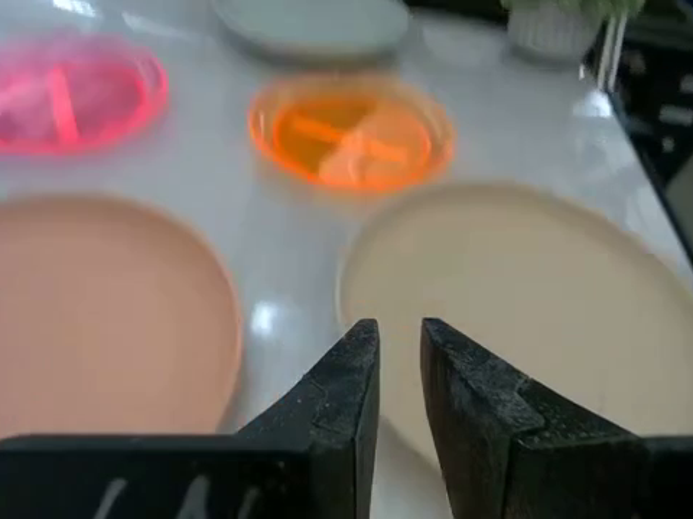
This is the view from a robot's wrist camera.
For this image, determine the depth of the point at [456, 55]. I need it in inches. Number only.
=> 19.6
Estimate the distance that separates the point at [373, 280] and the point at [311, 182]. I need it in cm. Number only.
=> 10.6
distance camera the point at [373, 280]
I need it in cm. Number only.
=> 25.3
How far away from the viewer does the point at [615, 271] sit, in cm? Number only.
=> 27.4
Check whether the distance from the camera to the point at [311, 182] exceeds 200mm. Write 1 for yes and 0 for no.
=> 1
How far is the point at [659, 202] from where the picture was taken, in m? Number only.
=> 0.361
